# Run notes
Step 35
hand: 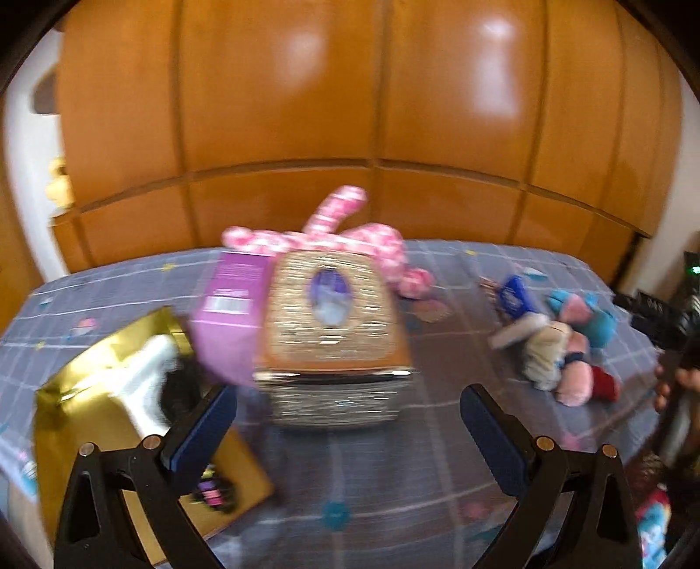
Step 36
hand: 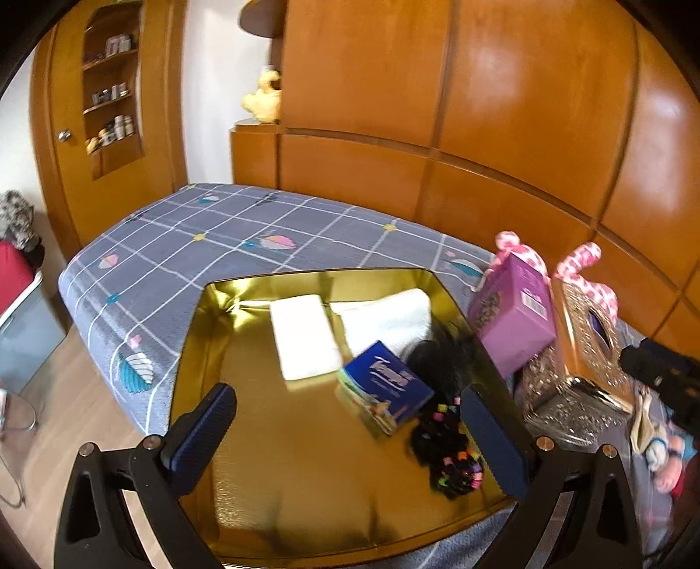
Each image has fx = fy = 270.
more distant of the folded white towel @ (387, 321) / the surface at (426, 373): The folded white towel @ (387, 321).
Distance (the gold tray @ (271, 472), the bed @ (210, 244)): 39.8 cm.
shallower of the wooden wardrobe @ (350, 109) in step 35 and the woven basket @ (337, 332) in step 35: The woven basket.
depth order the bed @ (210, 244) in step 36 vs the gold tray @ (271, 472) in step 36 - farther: The bed.
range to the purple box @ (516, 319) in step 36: 21.4 cm.
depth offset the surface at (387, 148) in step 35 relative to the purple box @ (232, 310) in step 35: 22.5 cm.
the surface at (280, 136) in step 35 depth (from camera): 41.4 cm.
